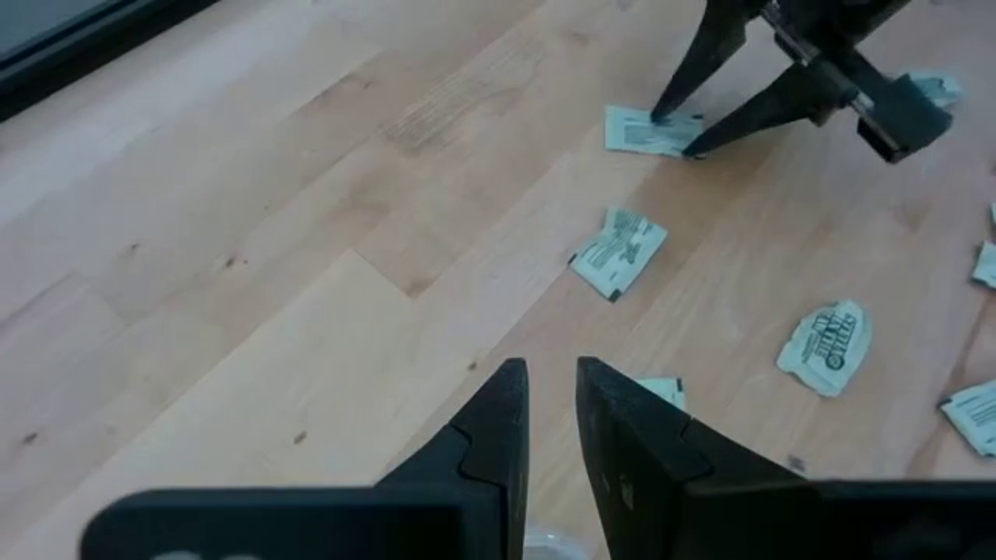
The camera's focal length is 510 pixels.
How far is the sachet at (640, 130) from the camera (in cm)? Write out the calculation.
Real span ≈ 5.9 cm
Edges: (604, 127), (697, 135)
Span in the image = sqrt((697 - 604)^2 + (135 - 127)^2) = 93 px
Distance = focal length * real span / span in the image = 510 * 5.9 / 93 = 32.4 cm
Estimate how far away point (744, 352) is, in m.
0.257
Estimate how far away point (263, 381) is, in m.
0.237
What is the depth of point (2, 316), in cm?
24.2
